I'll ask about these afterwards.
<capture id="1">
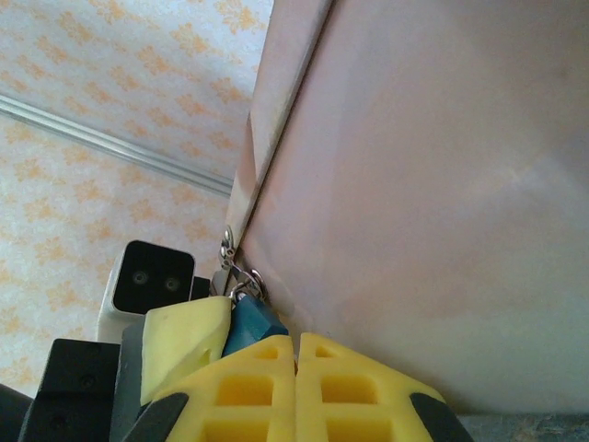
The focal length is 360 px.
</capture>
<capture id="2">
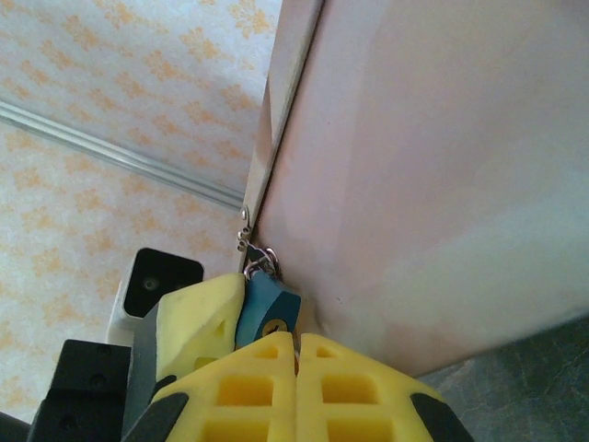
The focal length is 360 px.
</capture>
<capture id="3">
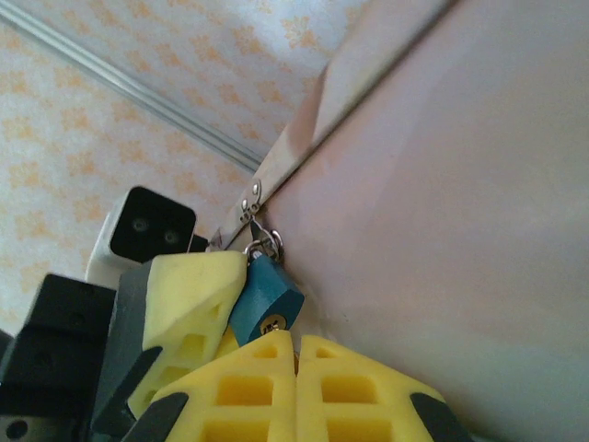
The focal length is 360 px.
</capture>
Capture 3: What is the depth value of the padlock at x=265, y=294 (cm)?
That's 10.8 centimetres.
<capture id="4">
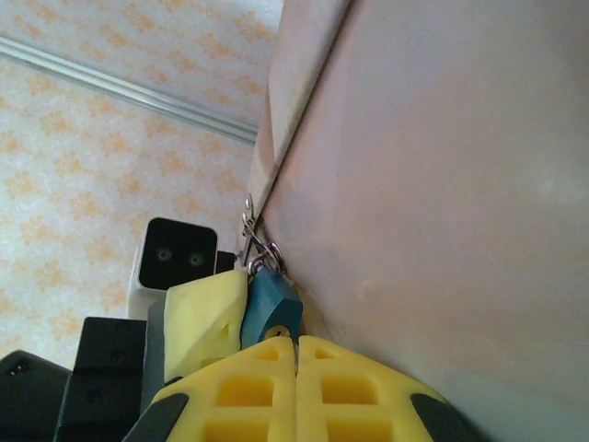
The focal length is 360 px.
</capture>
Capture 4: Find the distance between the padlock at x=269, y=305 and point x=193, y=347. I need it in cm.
Best guess: 3.0 centimetres.
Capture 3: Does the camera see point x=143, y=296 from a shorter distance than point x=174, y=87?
yes
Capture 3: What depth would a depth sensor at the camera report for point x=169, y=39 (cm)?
59.6 centimetres from the camera.
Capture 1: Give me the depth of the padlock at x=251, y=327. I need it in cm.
Maybe 11.3 centimetres.
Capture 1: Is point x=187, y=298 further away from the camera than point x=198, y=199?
no
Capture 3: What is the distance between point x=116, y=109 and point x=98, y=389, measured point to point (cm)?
I'd say 74.3 centimetres.
